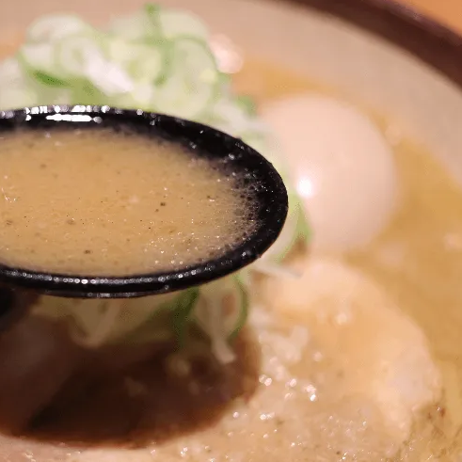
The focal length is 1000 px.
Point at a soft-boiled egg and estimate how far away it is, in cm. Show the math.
Position in the image: (336, 168)
Opposite edges: (298, 95), (370, 238)
Size in pixels = √((370 - 298)² + (238 - 95)²) = 160 px
Actual size ≈ 4.5 cm
Distance from the camera = focal length · actual size / size in pixels = 1000 · 4.5 / 160 = 28.1 cm
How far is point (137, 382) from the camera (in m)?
0.24
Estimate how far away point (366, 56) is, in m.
0.30
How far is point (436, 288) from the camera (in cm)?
25.9
